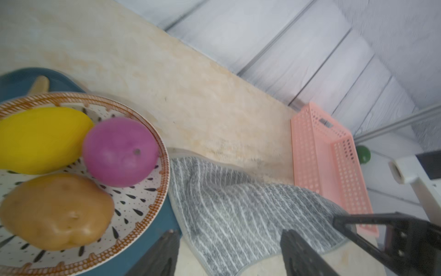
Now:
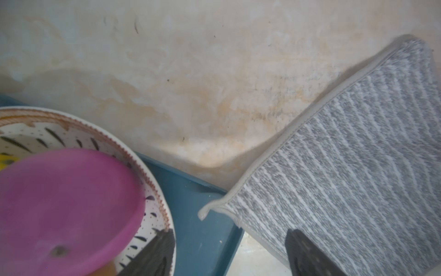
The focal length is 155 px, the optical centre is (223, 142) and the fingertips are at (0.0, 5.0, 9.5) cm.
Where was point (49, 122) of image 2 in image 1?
[121, 112]
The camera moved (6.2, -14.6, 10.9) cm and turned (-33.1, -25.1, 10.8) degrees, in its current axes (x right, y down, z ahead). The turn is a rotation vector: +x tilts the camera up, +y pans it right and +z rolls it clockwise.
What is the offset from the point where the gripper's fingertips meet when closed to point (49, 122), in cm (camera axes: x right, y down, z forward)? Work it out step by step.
Match in image 1: (121, 112)
Lens distortion: small
With the camera's turn undone = (121, 112) rotated by (33.1, 25.1, -10.8) degrees = (175, 29)
Disparity in x = 175 − 49 = 126 px
Pixels from centre = 175 − 223 = -48 px
Depth = (focal length × move right − pixels from centre × move ahead) / disparity = (155 × 6.2 − (-48) × 10.9) / 126 = (961 − (-523.2)) / 126 = 1484.2 / 126 = 11.8 cm
Right of the camera ≈ -13.4 cm
Down from the camera ≈ -1.5 cm
Offset = (right, down, depth) − fingertips = (-13.4, -1.5, 11.8) − (0.0, 5.0, 9.5) = (-13.4, -6.5, 2.3) cm
Would the fingertips close on that exact spot? no
